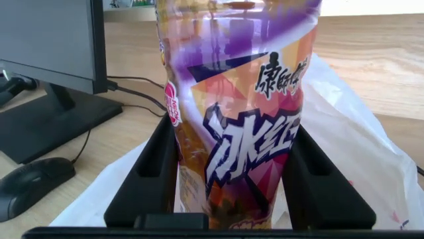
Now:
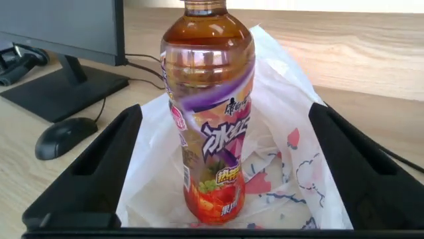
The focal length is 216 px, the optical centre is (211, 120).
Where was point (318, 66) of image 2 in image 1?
[351, 87]
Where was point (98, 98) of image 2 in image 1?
[83, 129]
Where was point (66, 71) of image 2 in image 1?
[50, 97]
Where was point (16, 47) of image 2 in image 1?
[4, 71]
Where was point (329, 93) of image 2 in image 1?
hidden
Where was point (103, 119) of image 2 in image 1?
[85, 158]
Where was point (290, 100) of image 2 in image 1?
[343, 144]
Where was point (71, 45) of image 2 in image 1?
[44, 68]
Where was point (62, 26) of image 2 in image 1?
[34, 45]
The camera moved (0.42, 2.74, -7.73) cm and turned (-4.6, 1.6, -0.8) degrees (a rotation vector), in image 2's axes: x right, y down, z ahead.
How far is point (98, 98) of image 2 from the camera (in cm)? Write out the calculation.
In image 1: (83, 129)
Lens distortion: small
Corrected for the turn = (83, 129) rotated by (4.6, -1.6, 0.8) degrees = (75, 110)
Parallax in x = 75 - 98 = -23 px
Pixels from centre = 75 - 211 = -136 px
Depth = (focal length * move right - pixels from centre * move ahead) / parallax = (216 * 0.42 - (-136) * (-7.73)) / (-23) = (90.72 - 1051.28) / (-23) = -960.56 / (-23) = 41.8 cm
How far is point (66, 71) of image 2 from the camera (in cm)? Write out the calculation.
In image 1: (50, 97)
Lens distortion: small
Corrected for the turn = (50, 97) rotated by (4.6, -1.6, 0.8) degrees = (39, 76)
Parallax in x = 39 - 66 = -27 px
Pixels from centre = 39 - 211 = -172 px
Depth = (focal length * move right - pixels from centre * move ahead) / parallax = (216 * 0.42 - (-172) * (-7.73)) / (-27) = (90.72 - 1329.56) / (-27) = -1238.84 / (-27) = 45.9 cm
